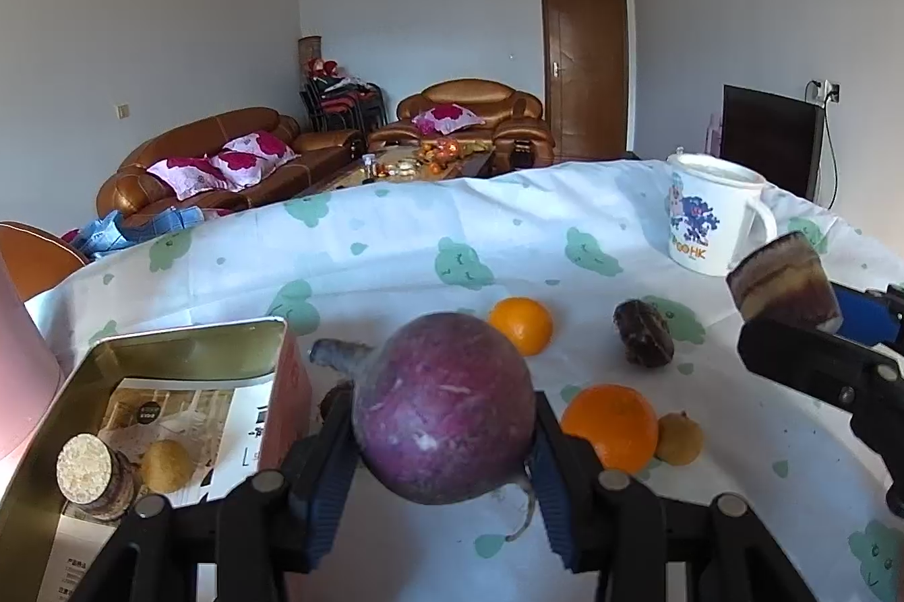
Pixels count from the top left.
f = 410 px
In this photo, the way the beet-like fruit at column 443, row 407 must go, left or right, to reach the large orange at column 615, row 419 is right.
from the camera's view, the beet-like fruit at column 443, row 407 is, relative to the dark wrinkled fruit at column 641, row 324, on the left.
depth from camera, the beet-like fruit at column 443, row 407 vs the dark wrinkled fruit at column 641, row 324: closer
